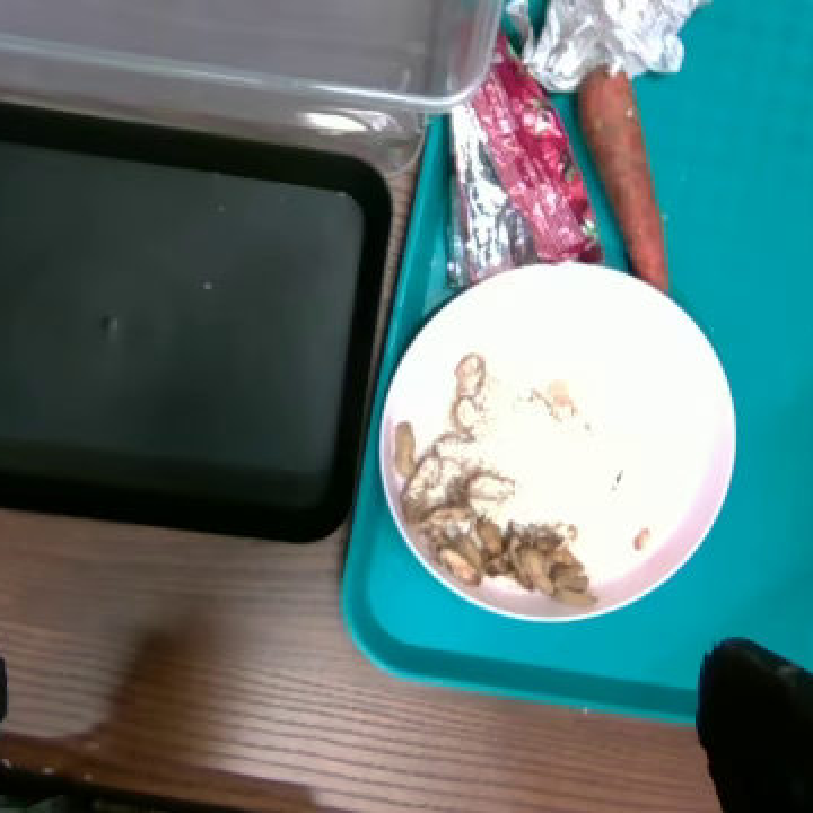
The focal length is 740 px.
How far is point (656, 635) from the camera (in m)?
0.415
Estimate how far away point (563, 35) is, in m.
0.341
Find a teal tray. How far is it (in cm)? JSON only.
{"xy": [800, 120], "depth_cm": 38.9}
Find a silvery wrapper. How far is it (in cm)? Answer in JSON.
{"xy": [615, 35], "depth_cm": 34.9}
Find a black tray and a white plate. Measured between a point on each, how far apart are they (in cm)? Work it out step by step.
Black tray: at (89, 283), depth ~ 37.5 cm
White plate: at (570, 324), depth ~ 38.3 cm
Offset across the image ~ 24.9 cm
Depth offset = 38.3 - 37.5 = 0.8 cm
Distance = sqrt(offset across the image**2 + depth offset**2) = sqrt(24.9**2 + 0.8**2) = 24.9 cm
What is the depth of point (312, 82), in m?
0.283
